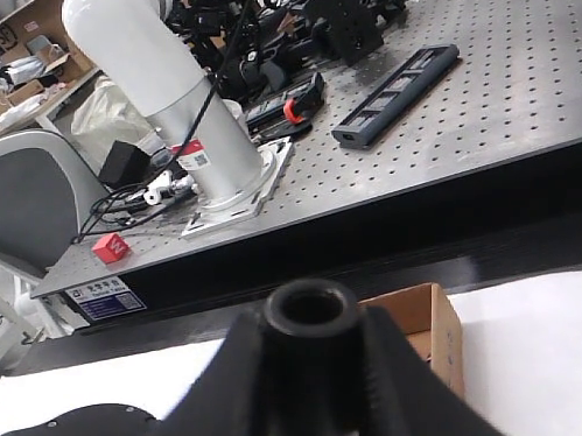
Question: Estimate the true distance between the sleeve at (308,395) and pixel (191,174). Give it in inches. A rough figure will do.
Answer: 27

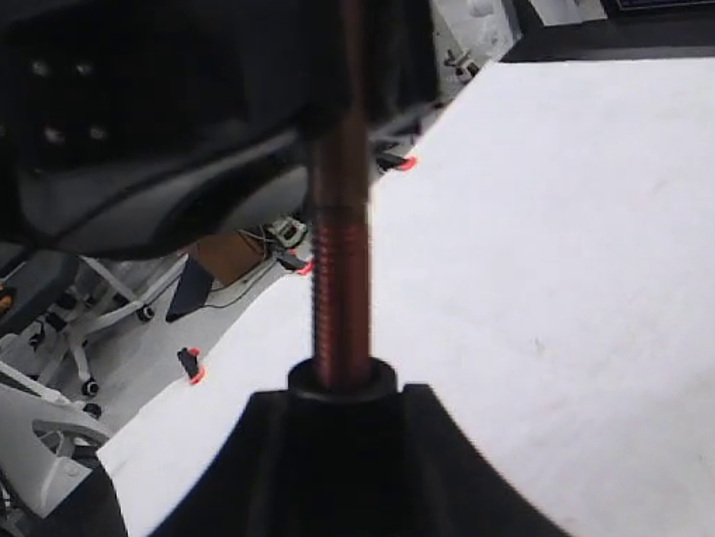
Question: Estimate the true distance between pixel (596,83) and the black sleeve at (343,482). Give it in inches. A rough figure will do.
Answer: 25

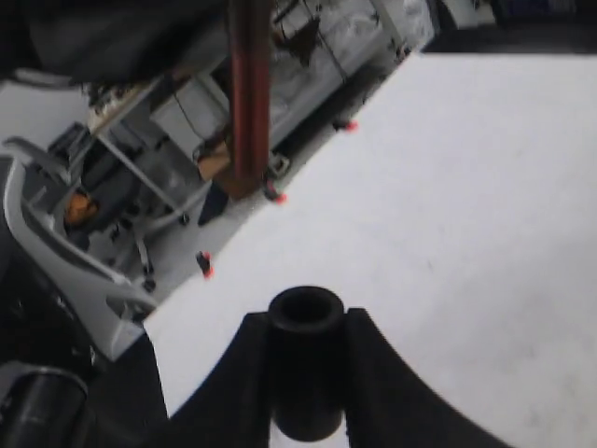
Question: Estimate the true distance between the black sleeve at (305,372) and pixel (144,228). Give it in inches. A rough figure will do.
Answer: 123

